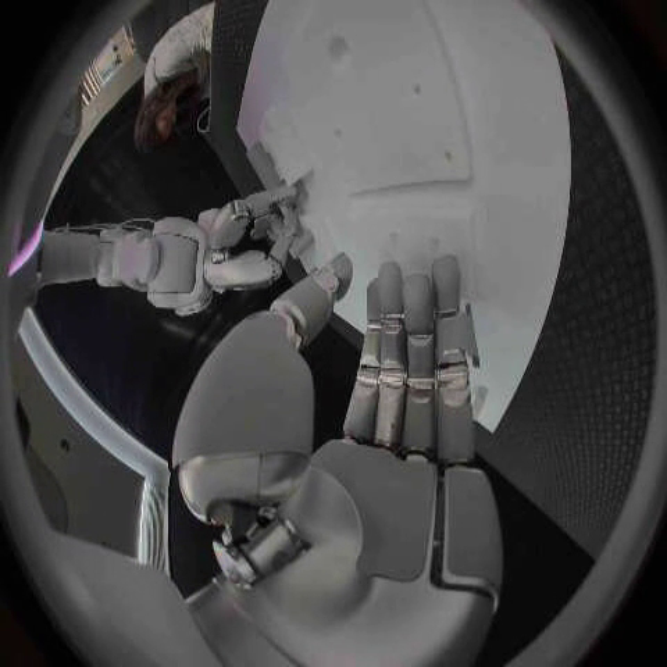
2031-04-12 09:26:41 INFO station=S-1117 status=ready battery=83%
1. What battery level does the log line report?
The log line reports a battery level of 83%.
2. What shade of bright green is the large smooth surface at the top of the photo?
It isn't green; it's pale grey or white.
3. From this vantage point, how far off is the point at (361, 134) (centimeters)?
About 9.5 cm.
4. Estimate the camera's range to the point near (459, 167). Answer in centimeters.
About 6.8 cm.
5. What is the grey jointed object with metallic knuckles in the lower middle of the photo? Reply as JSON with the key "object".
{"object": "robotic hand"}
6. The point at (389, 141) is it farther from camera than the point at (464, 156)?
Yes.
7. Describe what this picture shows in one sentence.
A fisheye view shows two grey robotic hands reaching toward a large pale surface, against dark surroundings.
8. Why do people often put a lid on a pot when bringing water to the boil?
A lid traps heat and steam, so the water boils sooner.
